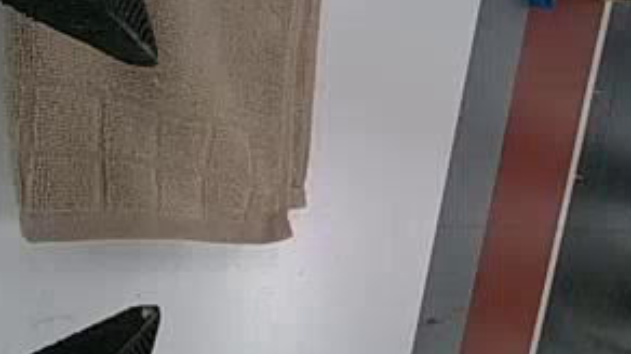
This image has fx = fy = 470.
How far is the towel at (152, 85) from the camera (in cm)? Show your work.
True size ≈ 16.7 cm
Edges: (9, 85), (312, 85)
Size in pixels = 312 - 9 = 303 px
Distance = focal length · true size / size in pixels = 470 · 16.7 / 303 = 25.9 cm
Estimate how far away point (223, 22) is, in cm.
26.9
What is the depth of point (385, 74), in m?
0.384
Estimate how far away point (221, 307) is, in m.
0.319
